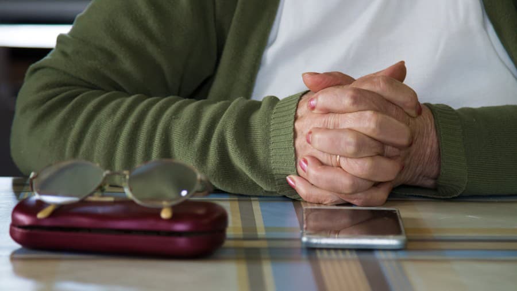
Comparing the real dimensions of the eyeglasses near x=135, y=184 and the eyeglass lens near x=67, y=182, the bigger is the eyeglasses.
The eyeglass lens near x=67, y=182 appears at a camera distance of 66.1 cm.
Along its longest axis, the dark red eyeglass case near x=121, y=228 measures 14.7 cm.
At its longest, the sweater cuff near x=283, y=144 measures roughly 8.5 cm.
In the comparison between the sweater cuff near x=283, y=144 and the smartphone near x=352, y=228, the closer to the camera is the smartphone.
